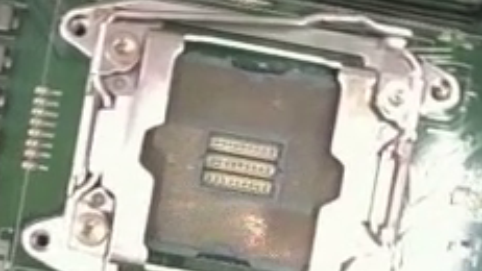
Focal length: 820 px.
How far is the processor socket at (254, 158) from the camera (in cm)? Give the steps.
Real span ≈ 8.4 cm
Edge pixels: (79, 138), (408, 177)
Span in the image = √((408 - 79)² + (177 - 138)²) = 331 px
Distance from the camera = focal length × real span / span in the image = 820 × 8.4 / 331 = 20.8 cm
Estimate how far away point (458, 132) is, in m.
0.211
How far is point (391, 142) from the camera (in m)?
0.207
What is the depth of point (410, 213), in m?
0.211
